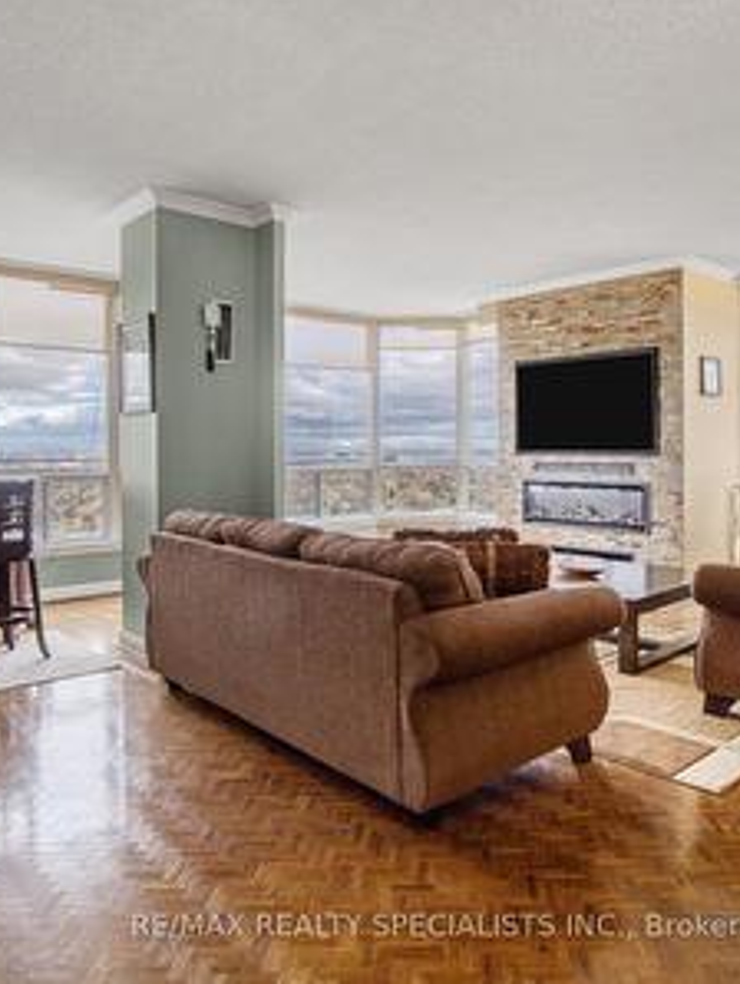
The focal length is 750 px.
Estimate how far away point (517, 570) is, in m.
2.912
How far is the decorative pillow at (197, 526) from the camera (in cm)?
376.4
